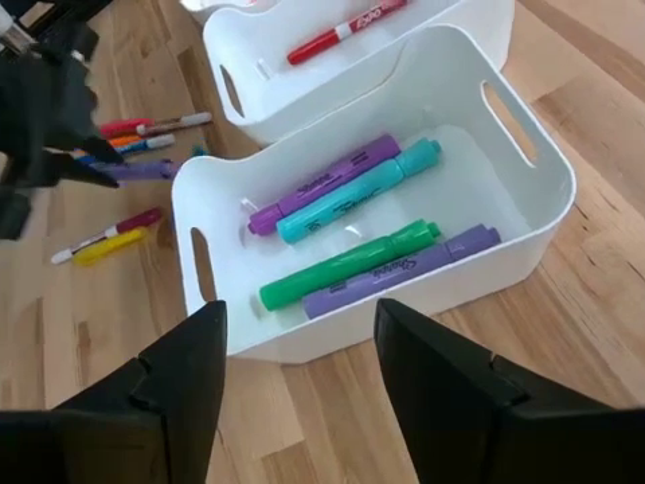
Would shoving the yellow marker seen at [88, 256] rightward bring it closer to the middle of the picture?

Yes.

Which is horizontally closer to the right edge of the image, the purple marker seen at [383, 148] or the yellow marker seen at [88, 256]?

The purple marker.

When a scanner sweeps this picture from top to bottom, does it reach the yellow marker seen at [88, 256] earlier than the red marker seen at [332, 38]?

No.

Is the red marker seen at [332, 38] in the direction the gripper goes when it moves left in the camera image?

No.

